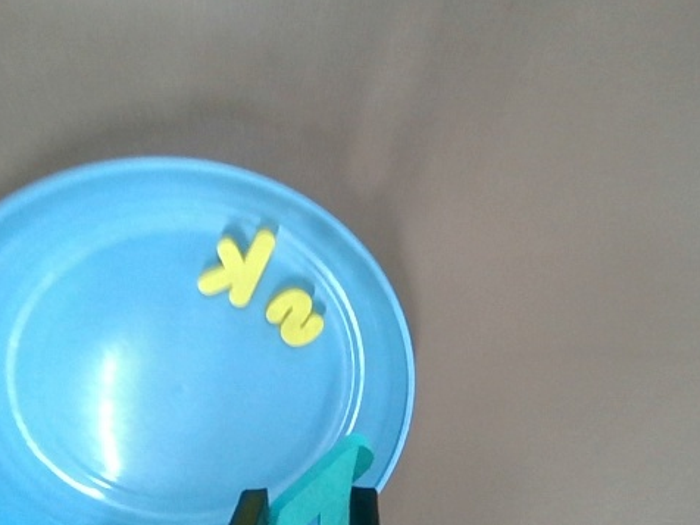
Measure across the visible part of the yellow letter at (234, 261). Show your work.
Physical size ≈ 1.9 cm
Endpoints: (217, 253), (261, 273)
Apparent size = √((261 - 217)² + (273 - 253)²) = 48 px
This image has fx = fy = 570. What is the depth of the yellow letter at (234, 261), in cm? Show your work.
Distance from the camera = focal length · physical size / apparent size = 570 · 1.9 / 48 = 22.6 cm
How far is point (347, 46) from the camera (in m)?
0.223
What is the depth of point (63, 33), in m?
0.201
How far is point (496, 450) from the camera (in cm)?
29.7
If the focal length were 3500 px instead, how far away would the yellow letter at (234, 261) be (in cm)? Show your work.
Distance from the camera = focal length · physical size / apparent size = 3500 · 1.9 / 48 = 138.5 cm
